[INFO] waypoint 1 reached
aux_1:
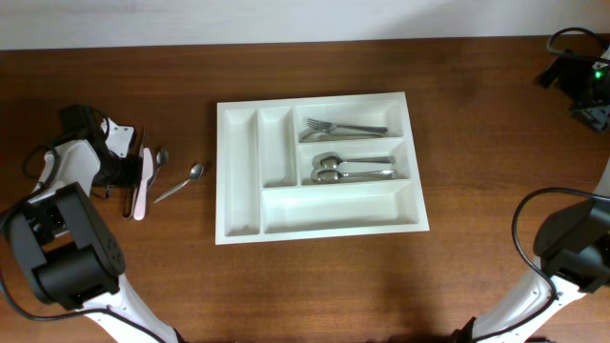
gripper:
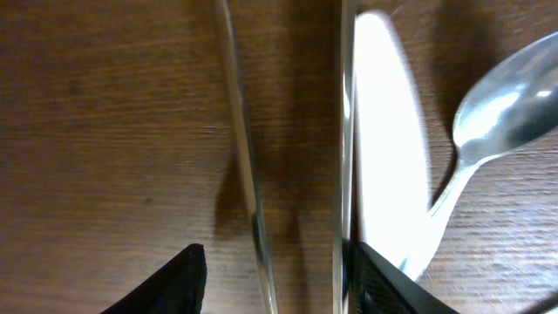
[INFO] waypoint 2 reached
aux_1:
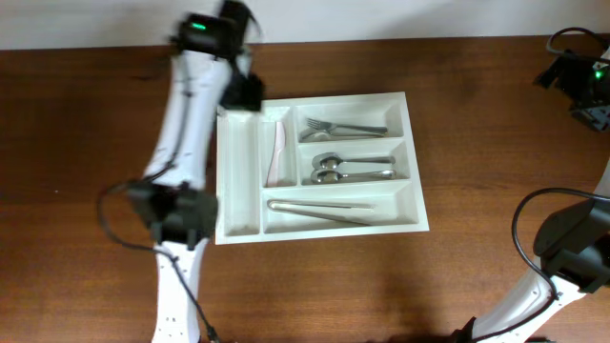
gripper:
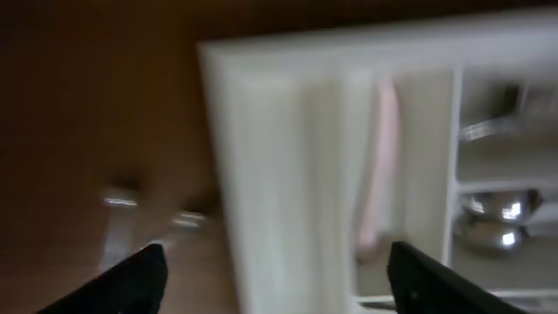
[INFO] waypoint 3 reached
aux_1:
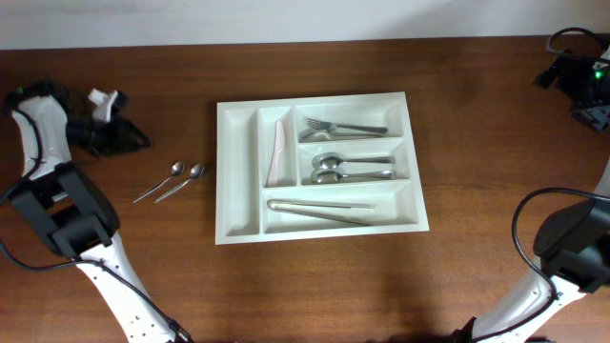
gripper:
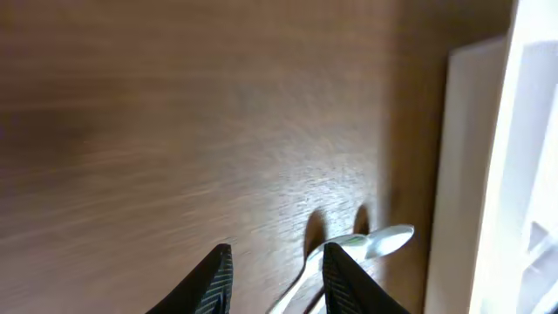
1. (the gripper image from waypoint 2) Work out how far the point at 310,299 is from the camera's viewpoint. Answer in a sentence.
Its depth is about 30.8 cm.
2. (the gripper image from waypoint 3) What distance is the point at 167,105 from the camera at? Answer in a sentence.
I'd say 11.3 cm.
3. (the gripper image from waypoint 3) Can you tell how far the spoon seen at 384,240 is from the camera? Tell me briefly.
Roughly 18.9 cm.
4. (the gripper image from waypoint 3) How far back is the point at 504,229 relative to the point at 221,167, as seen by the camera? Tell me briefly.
12.4 cm behind.
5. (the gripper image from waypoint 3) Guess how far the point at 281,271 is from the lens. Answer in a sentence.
It's 16.5 cm away.
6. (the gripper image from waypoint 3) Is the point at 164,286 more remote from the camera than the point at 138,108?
Yes.
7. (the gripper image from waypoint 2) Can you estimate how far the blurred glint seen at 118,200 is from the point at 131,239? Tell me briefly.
approx 4.5 cm
